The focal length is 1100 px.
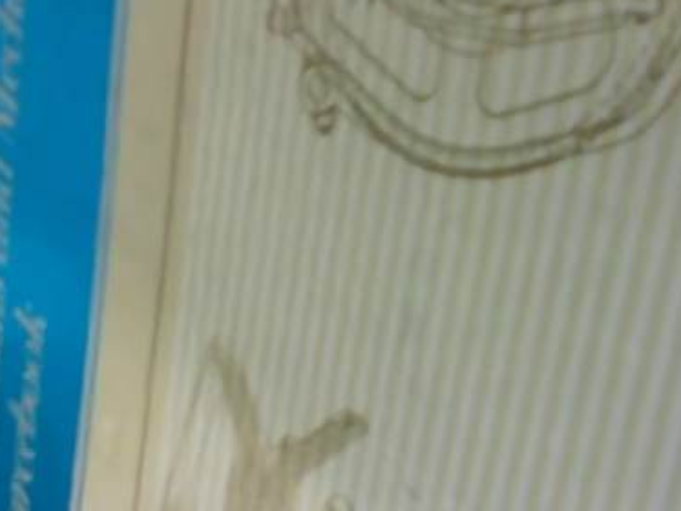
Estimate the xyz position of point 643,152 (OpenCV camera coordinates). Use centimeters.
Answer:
(3.2, -1.1, 11.5)

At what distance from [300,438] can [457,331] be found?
0.031 meters

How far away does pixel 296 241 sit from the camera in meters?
0.147

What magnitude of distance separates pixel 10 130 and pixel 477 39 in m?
0.091

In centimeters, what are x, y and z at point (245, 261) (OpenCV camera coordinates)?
(-1.3, 0.1, 15.4)

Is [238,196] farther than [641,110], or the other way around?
[238,196]

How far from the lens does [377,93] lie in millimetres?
137

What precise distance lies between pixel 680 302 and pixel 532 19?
0.035 meters

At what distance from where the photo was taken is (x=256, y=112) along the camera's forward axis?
15.0 cm

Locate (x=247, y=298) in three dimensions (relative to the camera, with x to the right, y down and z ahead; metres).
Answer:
(-0.013, 0.006, 0.154)

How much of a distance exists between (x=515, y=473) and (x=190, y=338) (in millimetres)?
56

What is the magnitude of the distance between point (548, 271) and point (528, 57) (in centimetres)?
2.4

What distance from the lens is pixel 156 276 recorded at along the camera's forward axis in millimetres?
166

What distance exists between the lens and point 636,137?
115 mm

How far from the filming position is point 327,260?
0.144 m

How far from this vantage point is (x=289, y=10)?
14.5cm

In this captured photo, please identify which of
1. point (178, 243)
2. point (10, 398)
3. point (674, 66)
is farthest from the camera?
point (10, 398)

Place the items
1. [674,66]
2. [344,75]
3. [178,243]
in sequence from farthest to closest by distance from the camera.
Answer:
[178,243]
[344,75]
[674,66]

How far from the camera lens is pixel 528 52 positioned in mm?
123

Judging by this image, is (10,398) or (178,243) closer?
(178,243)

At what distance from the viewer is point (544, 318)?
0.406 feet

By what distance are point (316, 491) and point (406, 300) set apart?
3.1 cm

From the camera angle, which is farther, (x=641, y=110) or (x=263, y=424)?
(x=263, y=424)
